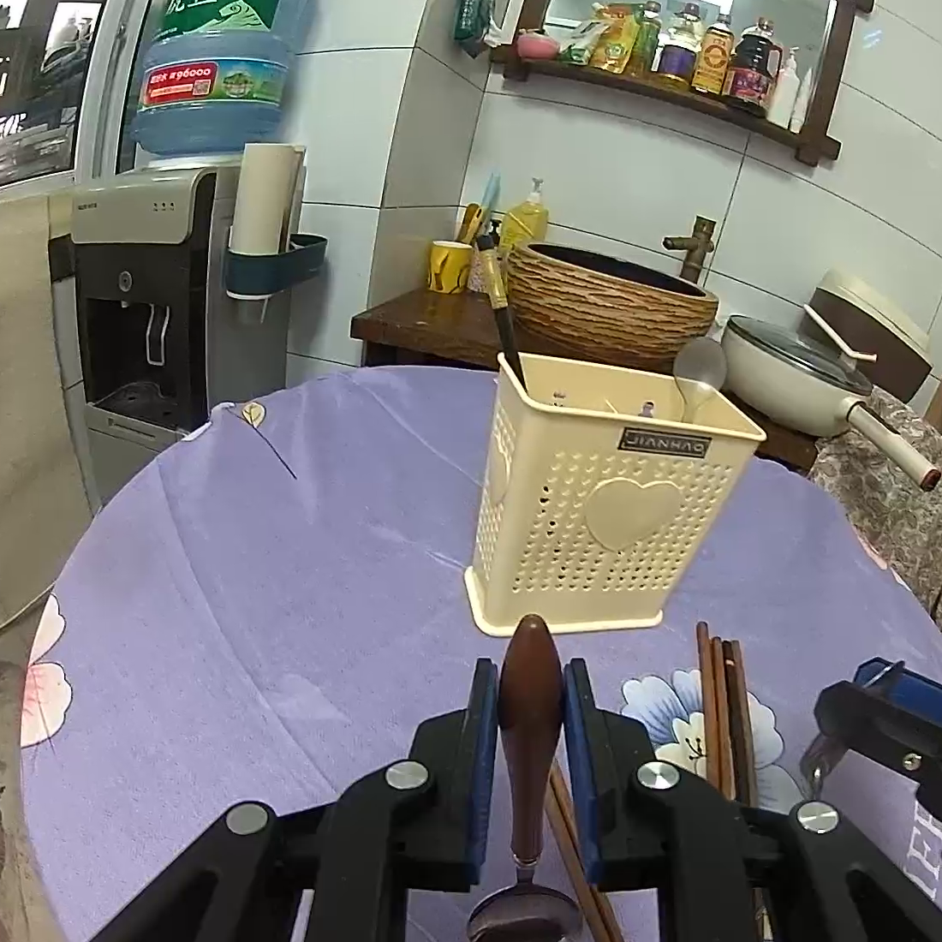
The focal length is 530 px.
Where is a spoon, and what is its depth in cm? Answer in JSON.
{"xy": [529, 670], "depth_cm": 11.4}
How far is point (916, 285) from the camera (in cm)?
89.7
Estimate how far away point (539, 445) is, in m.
0.235
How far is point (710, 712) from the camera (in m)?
0.296
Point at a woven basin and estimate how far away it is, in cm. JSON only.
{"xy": [606, 302], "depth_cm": 72.1}
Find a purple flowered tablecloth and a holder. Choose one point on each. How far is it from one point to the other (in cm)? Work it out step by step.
Purple flowered tablecloth: pixel (272, 585), depth: about 30.2 cm
Holder: pixel (606, 499), depth: about 26.6 cm
Difference in the image plane: about 20.6 cm
Depth difference = 30.2 - 26.6 = 3.6 cm
Distance = sqrt(difference in the image plane^2 + depth difference^2) = sqrt(20.6^2 + 3.6^2) = 20.9 cm
